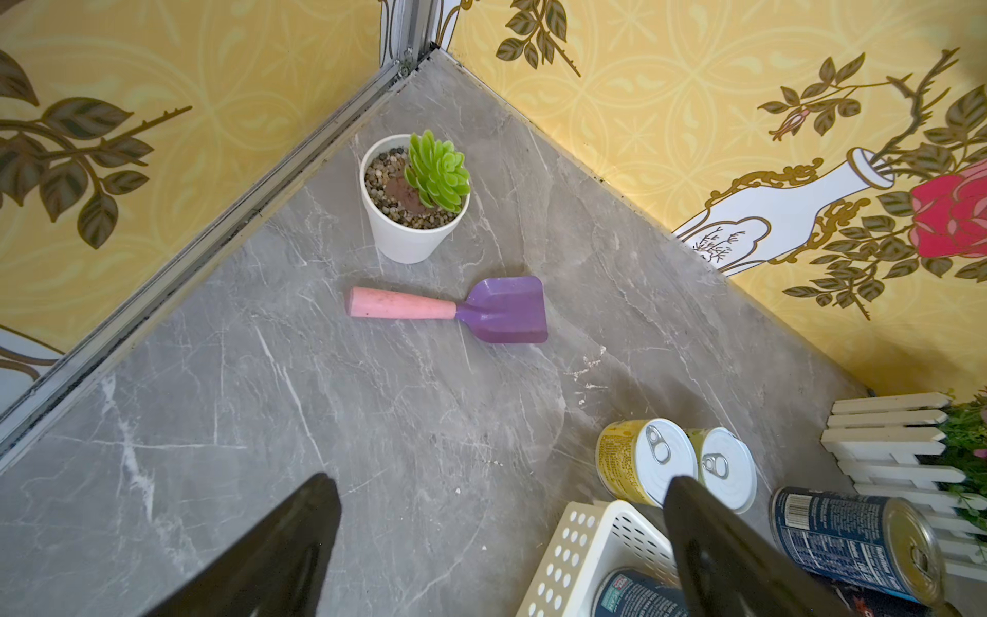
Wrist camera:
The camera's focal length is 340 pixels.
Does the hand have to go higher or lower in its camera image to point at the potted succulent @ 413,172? Up
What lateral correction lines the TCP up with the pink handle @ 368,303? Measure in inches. Left by 4.4 inches
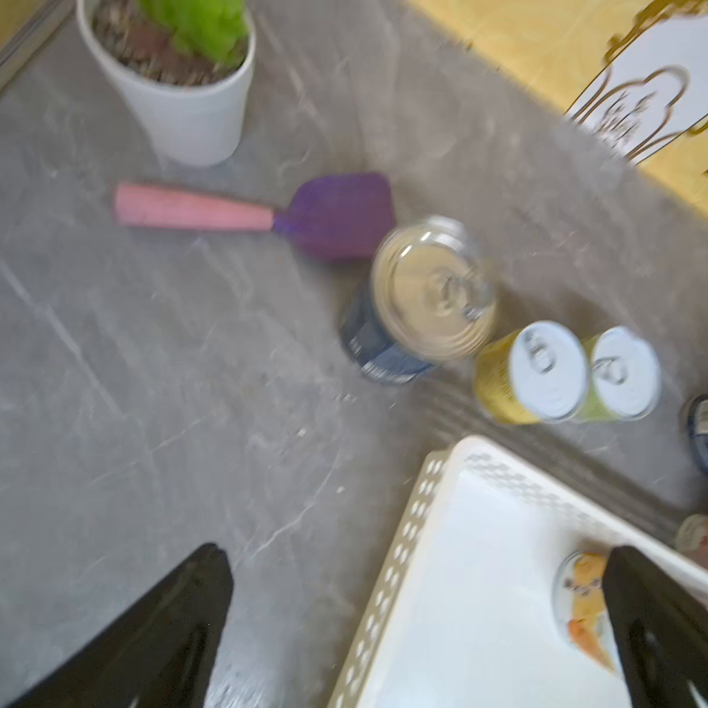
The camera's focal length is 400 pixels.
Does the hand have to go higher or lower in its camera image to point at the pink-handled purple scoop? Up
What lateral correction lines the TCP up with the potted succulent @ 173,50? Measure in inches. Left by 5.6 inches
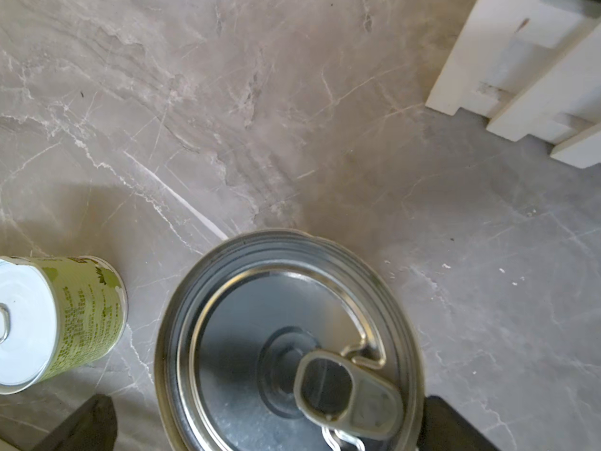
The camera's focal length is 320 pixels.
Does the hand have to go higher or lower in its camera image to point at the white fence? Up
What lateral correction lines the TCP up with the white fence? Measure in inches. Right by 4.9 inches
